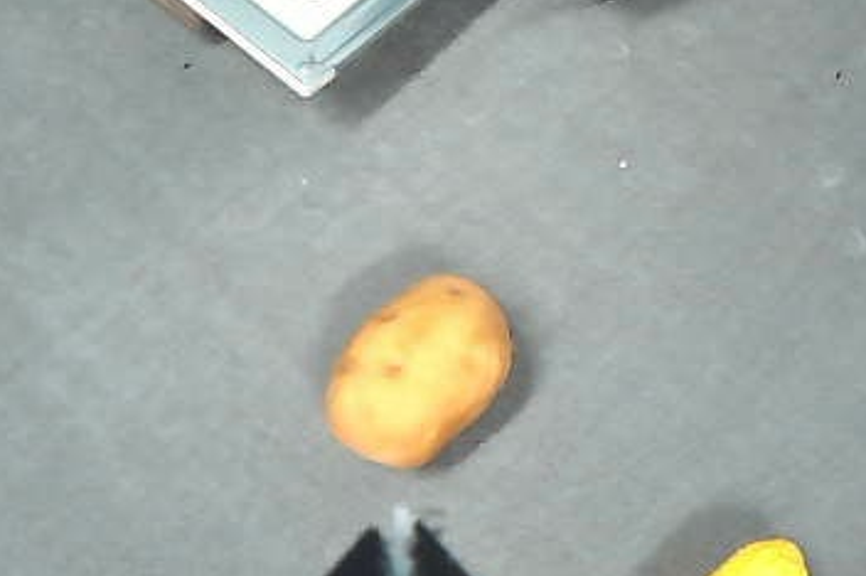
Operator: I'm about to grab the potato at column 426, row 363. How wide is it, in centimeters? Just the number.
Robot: 6.0
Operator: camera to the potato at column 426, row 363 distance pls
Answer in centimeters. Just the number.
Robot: 44.9
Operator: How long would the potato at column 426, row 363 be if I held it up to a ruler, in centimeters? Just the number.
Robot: 8.7
